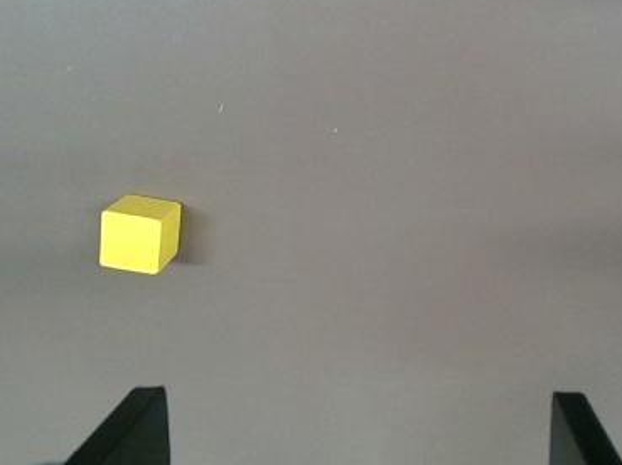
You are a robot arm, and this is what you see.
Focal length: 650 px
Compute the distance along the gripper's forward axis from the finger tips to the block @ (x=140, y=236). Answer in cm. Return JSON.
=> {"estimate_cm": 36.6}
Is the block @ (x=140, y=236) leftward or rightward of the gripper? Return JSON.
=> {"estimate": "left"}
